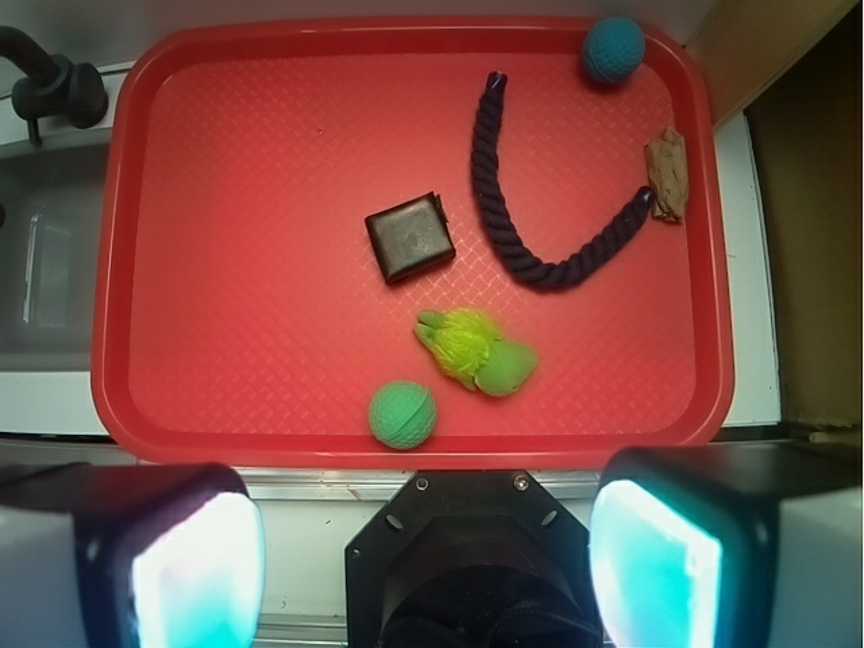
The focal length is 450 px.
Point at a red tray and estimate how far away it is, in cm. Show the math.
Position in the image: (150, 270)
Edges: (101, 243), (722, 243)
Apparent size = 722 - 101 = 621 px
Actual size ≈ 41.6 cm
Depth = focal length × actual size / apparent size = 450 × 41.6 / 621 = 30.1 cm
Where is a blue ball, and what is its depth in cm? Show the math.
Position in the image: (614, 50)
Edges: (582, 51), (644, 51)
Apparent size = 644 - 582 = 62 px
Actual size ≈ 4.1 cm
Depth = focal length × actual size / apparent size = 450 × 4.1 / 62 = 29.8 cm
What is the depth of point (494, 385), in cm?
26.9
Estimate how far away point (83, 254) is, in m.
0.311
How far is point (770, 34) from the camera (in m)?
0.223
